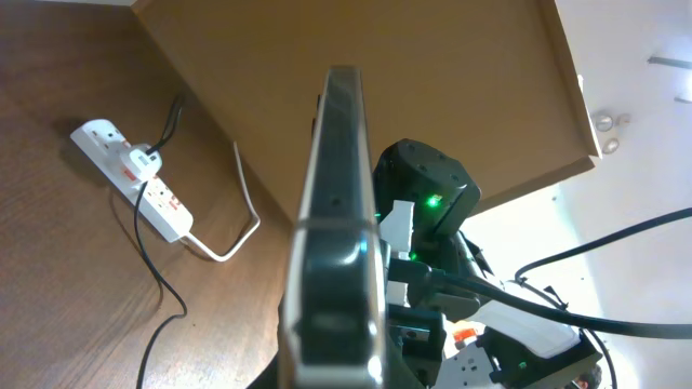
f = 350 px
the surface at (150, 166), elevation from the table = 57 mm
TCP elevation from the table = 359 mm
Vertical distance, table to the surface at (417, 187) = 387 mm
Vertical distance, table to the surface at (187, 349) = 0 mm
